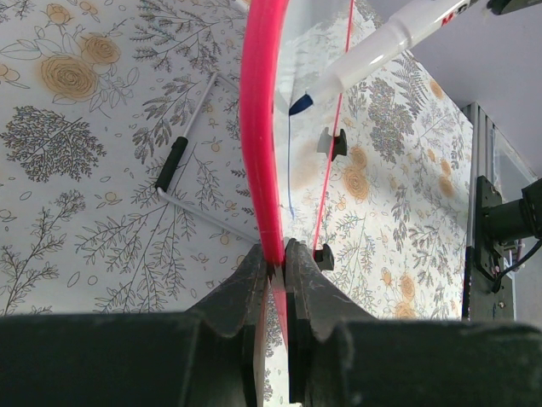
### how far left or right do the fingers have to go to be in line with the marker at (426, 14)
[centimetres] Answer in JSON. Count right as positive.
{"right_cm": 3.8}

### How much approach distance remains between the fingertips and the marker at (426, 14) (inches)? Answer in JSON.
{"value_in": 0.6}

